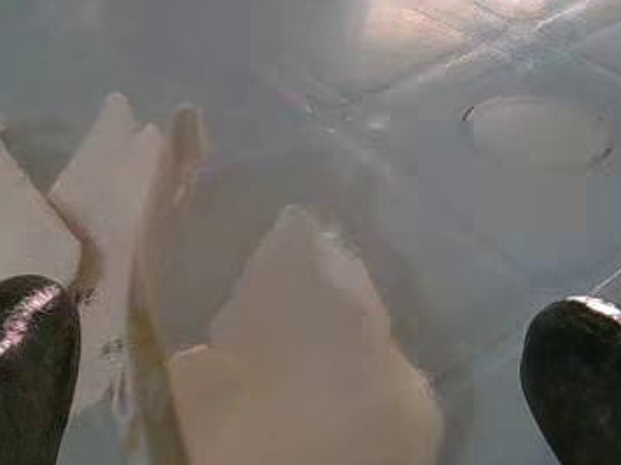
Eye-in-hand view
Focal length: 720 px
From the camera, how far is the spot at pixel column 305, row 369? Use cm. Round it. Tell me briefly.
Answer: 16 cm or so.
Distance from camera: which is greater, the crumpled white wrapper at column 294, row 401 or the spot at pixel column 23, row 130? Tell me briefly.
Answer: It's the spot at pixel column 23, row 130.
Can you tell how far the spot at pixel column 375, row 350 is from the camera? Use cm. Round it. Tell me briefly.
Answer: Roughly 16 cm.
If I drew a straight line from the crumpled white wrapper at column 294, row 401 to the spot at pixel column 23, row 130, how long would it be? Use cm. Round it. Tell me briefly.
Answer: approx 18 cm
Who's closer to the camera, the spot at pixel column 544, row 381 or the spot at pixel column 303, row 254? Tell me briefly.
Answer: The spot at pixel column 544, row 381, I think.
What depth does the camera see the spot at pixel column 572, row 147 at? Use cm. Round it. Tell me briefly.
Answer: 25 cm, roughly.
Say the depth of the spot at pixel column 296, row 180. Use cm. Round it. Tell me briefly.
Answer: I'd estimate 24 cm.
